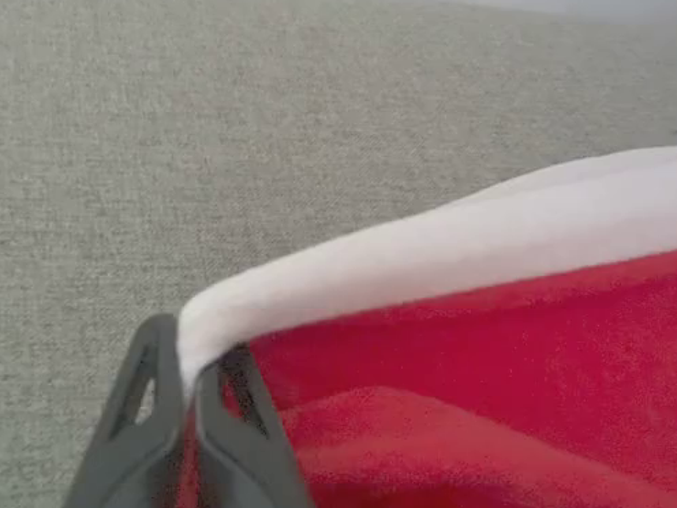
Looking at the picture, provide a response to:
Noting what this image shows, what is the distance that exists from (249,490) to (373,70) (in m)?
0.18

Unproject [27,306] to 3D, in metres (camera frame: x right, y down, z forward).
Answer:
(-0.066, 0.011, 0.134)

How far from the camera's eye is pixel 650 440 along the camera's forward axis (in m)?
0.17

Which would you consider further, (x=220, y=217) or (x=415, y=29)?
(x=415, y=29)

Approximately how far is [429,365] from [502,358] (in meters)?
0.02

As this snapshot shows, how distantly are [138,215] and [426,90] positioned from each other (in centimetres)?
11.6

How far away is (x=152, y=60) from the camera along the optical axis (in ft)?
0.65

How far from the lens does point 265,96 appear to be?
0.674 feet

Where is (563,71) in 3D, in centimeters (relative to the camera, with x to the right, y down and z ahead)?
(8.2, -6.8, 26.9)

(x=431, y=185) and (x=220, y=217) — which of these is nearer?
(x=220, y=217)

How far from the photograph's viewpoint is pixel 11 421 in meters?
0.12

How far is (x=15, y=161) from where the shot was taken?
0.16 meters

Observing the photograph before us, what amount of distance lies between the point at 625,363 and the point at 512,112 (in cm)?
9.6

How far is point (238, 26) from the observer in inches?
8.90

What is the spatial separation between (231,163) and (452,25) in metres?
0.13

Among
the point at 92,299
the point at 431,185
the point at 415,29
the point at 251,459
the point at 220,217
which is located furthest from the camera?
the point at 415,29

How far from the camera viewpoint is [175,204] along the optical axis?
16.6cm

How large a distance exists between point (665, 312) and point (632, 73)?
0.400ft

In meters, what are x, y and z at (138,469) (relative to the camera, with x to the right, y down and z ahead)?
(-0.023, 0.025, 0.073)

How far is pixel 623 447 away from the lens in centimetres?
16.6

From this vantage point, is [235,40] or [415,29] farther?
[415,29]

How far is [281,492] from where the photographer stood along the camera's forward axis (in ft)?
0.24

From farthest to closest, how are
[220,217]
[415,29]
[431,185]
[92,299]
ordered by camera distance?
[415,29]
[431,185]
[220,217]
[92,299]
